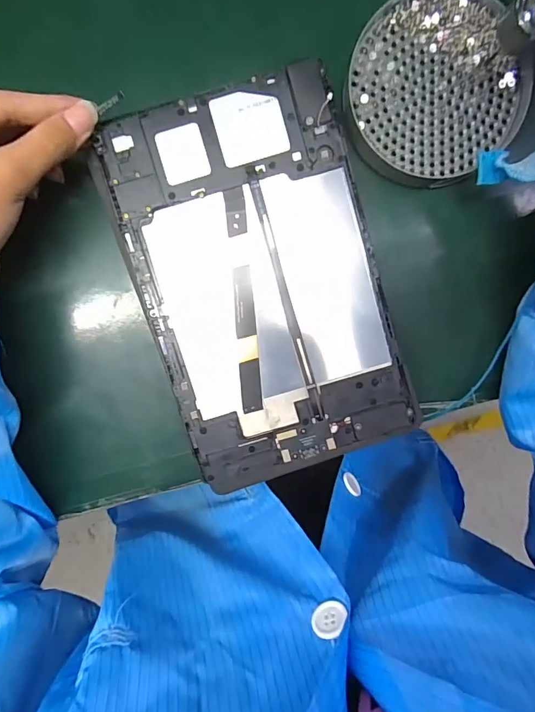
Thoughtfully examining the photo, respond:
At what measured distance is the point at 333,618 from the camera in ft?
0.741

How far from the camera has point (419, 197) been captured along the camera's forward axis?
0.303 metres

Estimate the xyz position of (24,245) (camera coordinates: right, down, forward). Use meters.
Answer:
(-0.171, -0.078, 0.295)

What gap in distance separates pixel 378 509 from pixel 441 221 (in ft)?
0.721

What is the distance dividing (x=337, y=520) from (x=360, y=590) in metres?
0.066

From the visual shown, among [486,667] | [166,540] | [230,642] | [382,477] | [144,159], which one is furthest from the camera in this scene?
[382,477]

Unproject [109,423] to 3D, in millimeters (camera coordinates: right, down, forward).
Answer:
(-114, 49, 303)

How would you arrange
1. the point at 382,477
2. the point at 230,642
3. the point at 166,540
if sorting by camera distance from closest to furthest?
the point at 230,642 → the point at 166,540 → the point at 382,477

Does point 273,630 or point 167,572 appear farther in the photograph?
point 167,572

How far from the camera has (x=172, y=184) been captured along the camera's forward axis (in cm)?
26.9

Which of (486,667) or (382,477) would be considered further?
(382,477)

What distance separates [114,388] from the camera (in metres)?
0.305

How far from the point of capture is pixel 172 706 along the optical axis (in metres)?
0.196

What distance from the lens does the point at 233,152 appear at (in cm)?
26.9

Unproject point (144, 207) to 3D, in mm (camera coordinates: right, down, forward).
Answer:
(-78, -94, 270)

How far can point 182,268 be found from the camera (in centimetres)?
27.6

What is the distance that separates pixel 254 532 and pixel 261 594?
0.059m

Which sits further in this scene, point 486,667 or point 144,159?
point 144,159

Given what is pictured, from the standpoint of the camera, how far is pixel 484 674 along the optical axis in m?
0.196

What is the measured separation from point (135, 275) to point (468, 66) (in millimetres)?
255

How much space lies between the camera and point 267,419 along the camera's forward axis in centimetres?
28.8

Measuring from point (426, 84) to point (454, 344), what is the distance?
0.574 ft

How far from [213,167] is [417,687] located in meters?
0.289
